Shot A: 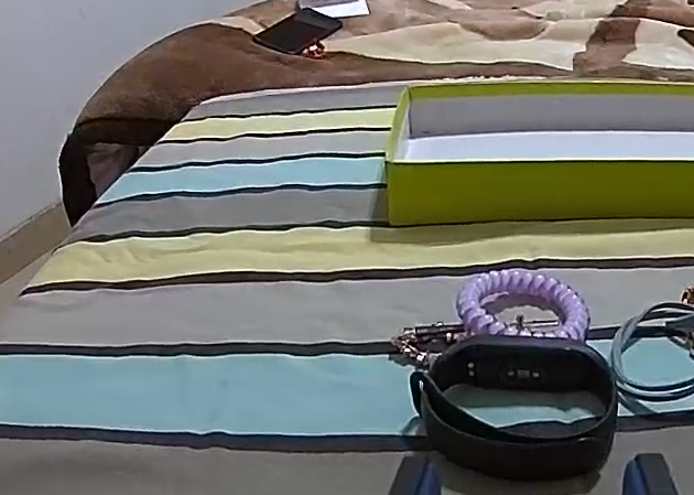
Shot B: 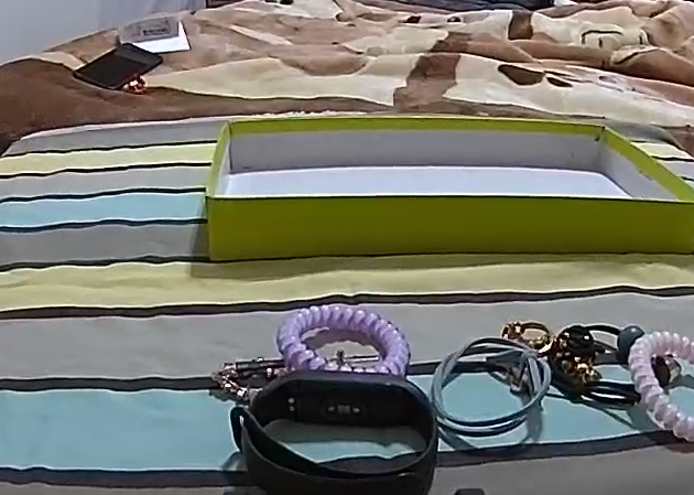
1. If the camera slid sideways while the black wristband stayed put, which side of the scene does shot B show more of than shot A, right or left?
right
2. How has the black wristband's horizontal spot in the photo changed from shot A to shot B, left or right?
left
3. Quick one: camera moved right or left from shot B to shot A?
left
